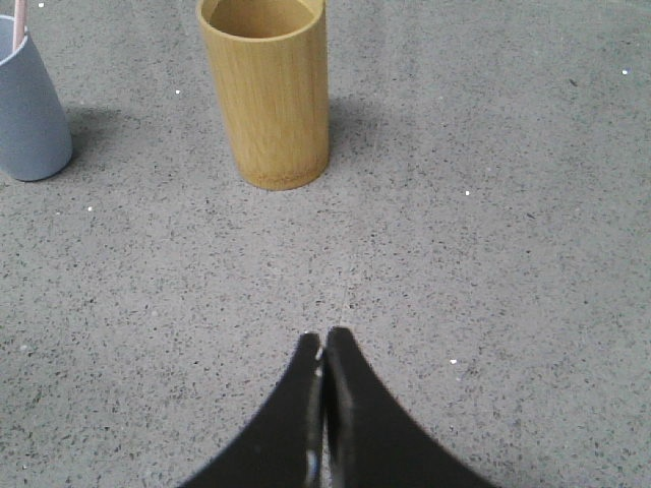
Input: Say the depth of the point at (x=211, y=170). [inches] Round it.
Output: 16
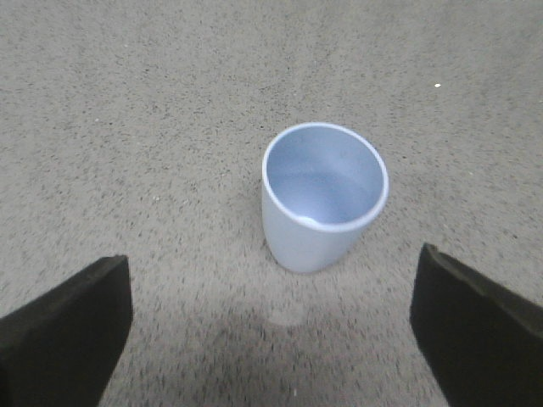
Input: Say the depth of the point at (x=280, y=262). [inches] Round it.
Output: 13
